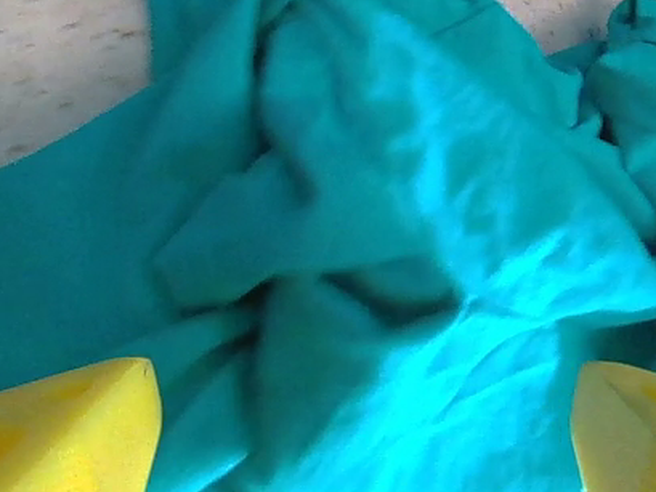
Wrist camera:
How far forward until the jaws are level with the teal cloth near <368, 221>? Estimated 6.5cm.
